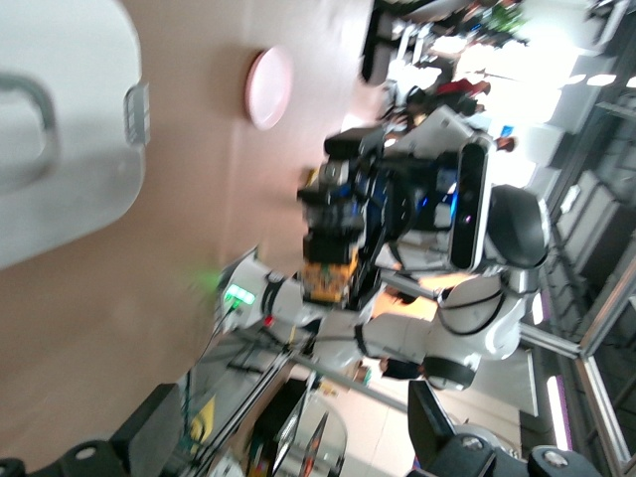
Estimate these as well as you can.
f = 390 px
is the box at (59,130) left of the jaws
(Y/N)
Y
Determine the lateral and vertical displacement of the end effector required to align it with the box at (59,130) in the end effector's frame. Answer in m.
left: 0.230 metres, up: 0.148 metres
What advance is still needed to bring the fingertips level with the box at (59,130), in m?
about 0.198 metres
